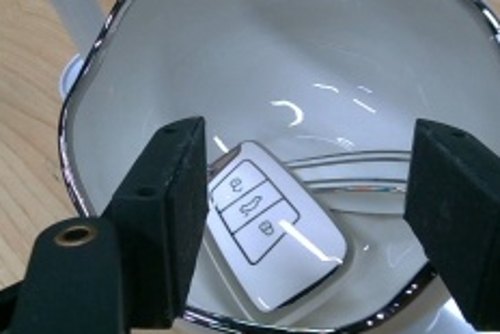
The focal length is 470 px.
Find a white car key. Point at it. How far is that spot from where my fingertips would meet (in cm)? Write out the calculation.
Where the fingertips would meet: at (307, 167), depth ≈ 11.2 cm
White car key: at (276, 233), depth ≈ 15.1 cm
Forward = object depth − fingertip depth = 15.1 − 11.2 = 3.9 cm
Right of the fingertips ≈ -0.7 cm
Down from the fingertips ≈ 2.4 cm
Total distance = √(forward² + right² + down²) = √(3.9² + (-0.7)² + 2.4²) = 4.6 cm
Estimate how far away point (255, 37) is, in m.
0.190
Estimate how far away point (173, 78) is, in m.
0.183
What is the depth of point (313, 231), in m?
0.149
